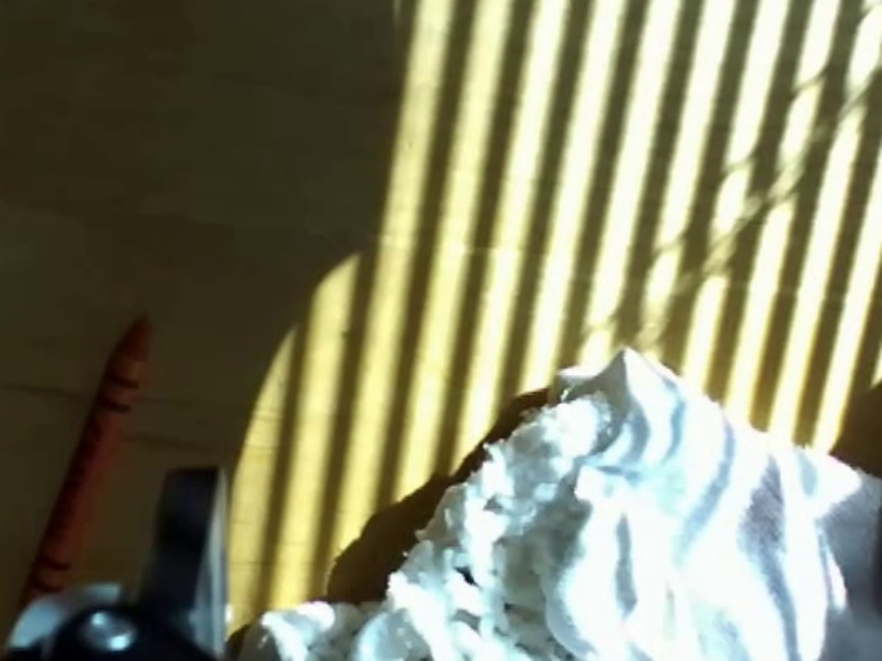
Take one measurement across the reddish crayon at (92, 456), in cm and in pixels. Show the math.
Physical size ≈ 7.8 cm
Edges: (41, 595), (143, 318)
Apparent size = √((143 - 41)² + (595 - 318)²) = 295 px
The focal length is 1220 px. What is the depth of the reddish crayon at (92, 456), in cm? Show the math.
Depth = focal length · physical size / apparent size = 1220 · 7.8 / 295 = 32.3 cm
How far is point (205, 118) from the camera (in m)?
0.31
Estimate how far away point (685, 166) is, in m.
0.33
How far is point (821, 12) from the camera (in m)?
0.33
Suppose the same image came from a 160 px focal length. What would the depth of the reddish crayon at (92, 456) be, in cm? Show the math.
Depth = focal length · physical size / apparent size = 160 · 7.8 / 295 = 4.2 cm
